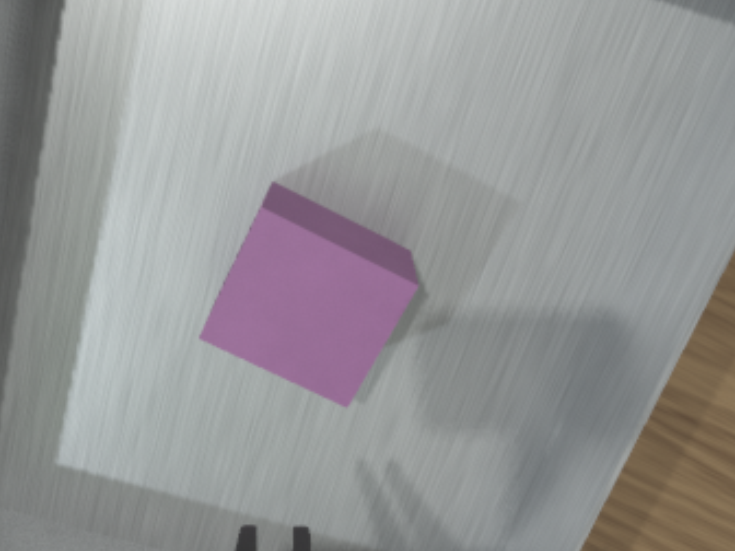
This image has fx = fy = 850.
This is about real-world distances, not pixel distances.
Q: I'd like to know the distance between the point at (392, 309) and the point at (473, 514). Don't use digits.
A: Twelve centimetres.
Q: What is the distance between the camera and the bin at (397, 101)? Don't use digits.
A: Thirty centimetres.
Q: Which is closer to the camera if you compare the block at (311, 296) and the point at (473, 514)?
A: The block at (311, 296).
